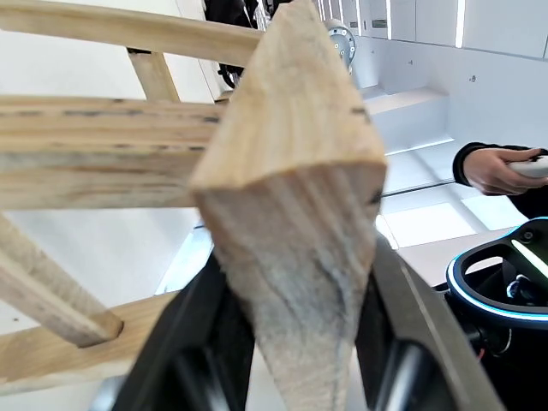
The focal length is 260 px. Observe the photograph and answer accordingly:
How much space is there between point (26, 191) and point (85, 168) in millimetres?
18

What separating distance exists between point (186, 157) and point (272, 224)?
0.089ft

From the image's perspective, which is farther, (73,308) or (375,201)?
(73,308)

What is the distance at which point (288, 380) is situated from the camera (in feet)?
0.278

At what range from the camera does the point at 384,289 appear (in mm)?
60

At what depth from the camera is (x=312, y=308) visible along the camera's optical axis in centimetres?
6.3

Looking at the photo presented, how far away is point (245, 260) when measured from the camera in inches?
2.19

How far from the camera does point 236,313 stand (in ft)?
0.206

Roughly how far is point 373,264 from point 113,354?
0.421ft

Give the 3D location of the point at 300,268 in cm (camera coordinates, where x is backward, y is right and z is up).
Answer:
(-5.7, 0.3, -1.1)

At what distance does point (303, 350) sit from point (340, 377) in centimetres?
2.1

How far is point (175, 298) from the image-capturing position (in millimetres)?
61

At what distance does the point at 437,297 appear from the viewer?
0.060 metres

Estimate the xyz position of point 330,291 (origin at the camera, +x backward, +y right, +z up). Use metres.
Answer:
(-0.060, 0.010, -0.017)

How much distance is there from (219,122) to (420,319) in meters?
0.067

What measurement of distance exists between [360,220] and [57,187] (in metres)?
0.072

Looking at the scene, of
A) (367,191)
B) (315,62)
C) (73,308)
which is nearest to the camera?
(367,191)

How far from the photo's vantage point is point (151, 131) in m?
0.063

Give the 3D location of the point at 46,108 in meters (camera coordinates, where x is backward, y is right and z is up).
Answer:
(-0.067, -0.062, 0.029)

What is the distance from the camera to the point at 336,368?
3.14 inches

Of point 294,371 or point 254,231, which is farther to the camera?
point 294,371

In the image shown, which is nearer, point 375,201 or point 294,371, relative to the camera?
point 375,201

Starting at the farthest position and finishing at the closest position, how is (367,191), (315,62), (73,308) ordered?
(73,308)
(315,62)
(367,191)
